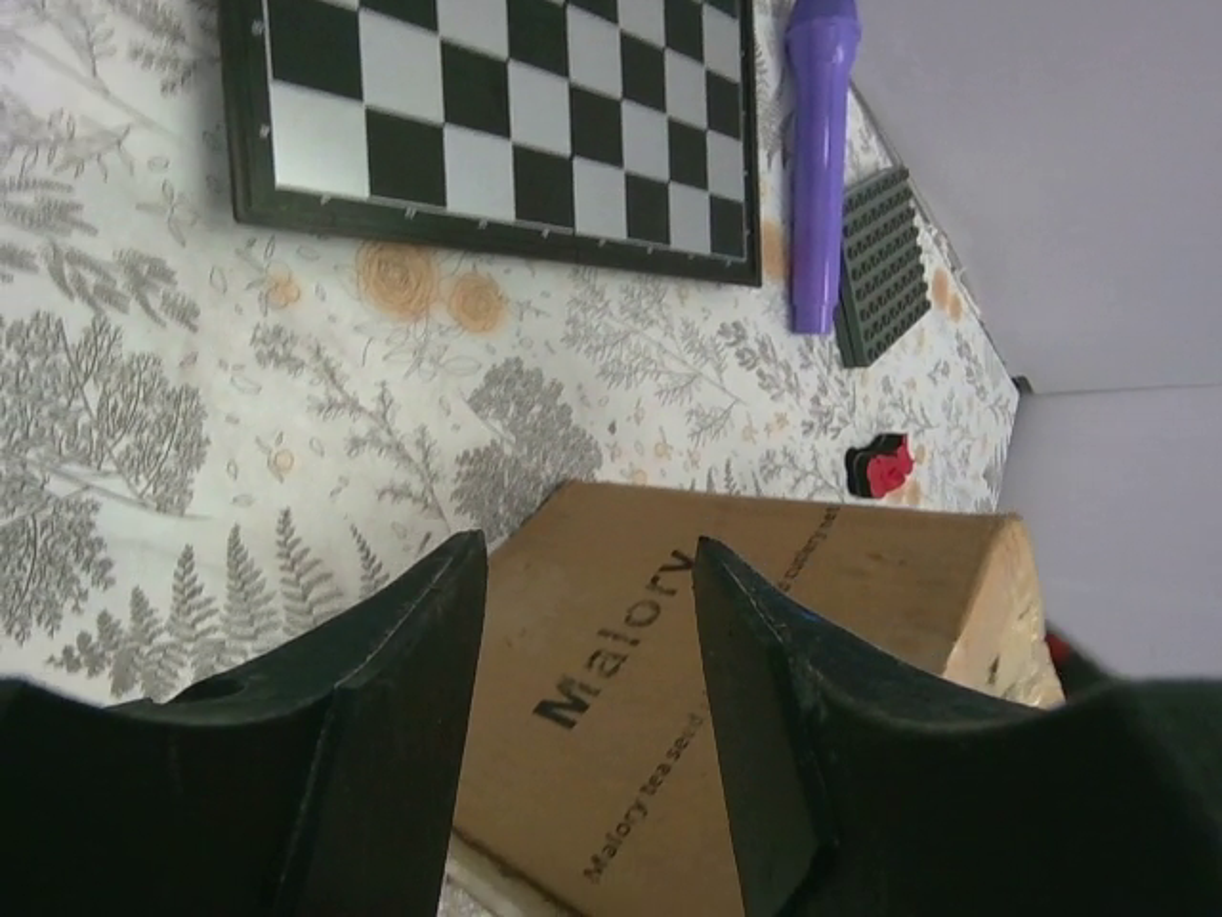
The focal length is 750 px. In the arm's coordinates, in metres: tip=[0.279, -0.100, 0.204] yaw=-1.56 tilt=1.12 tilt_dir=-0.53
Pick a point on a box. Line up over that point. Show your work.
Box: at (592, 803)
Spot straight below the gripper: (233, 513)
Offset right in the picture ≈ 0.048 m
Offset up in the picture ≈ -0.079 m
Picture right, in the arm's axes = (cos(yaw), sin(yaw)) = (cos(-1.56), sin(-1.56)) = (0.011, -1.000)
Picture up, in the arm's axes = (-sin(yaw), cos(yaw)) = (1.000, 0.011)
Move = offset right * picture right + offset up * picture up = 0.048 * (0.011, -1.000) + (-0.079) * (1.000, 0.011) = (-0.078, -0.049) m
Target = tip + move = (0.279, -0.100) + (-0.078, -0.049) = (0.201, -0.149) m
Length of the move = sqrt((-0.078)^2 + (-0.049)^2) = 0.092 m
Already lined up (within 0.02 m)? 0.092 >= 0.02, so no
